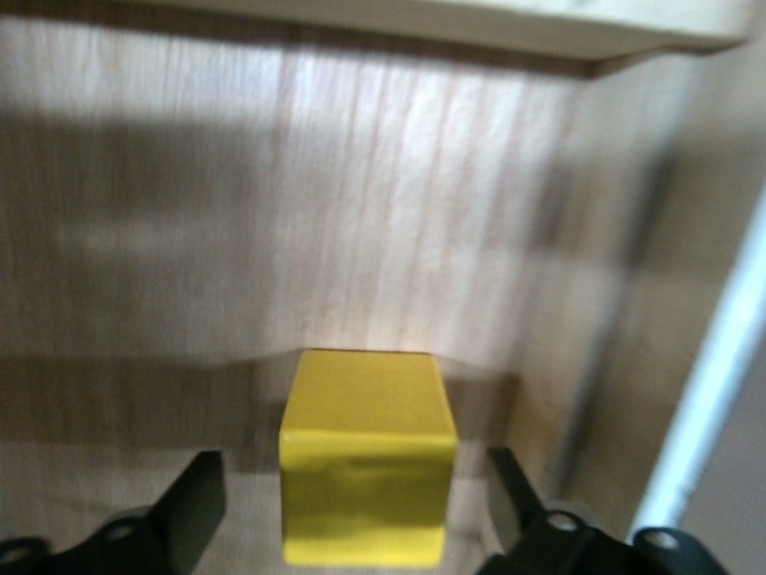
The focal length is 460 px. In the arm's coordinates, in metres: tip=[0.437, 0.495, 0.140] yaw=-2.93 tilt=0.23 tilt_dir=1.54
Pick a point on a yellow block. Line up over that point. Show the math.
Yellow block: pixel (368, 437)
Spot straight below the gripper: (355, 458)
Gap right in the image ≈ 0.007 m
Gap up in the image ≈ 0.028 m
Image right, in the arm's axes = (cos(yaw), sin(yaw)) = (cos(-2.93), sin(-2.93)) = (-0.978, -0.210)
Image up, in the arm's axes = (-sin(yaw), cos(yaw)) = (0.210, -0.978)
Move = gap right × image right + gap up × image up = 0.007 × (-0.978, -0.210) + 0.028 × (0.210, -0.978) = (-0.001, -0.029) m
Goal = tip + move = (0.437, 0.495) + (-0.001, -0.029) = (0.436, 0.466) m
Distance to move = √((-0.001)² + (-0.029)²) = 0.029 m
Lined up to begin with (within 0.02 m)? 0.029 ≥ 0.02, so no
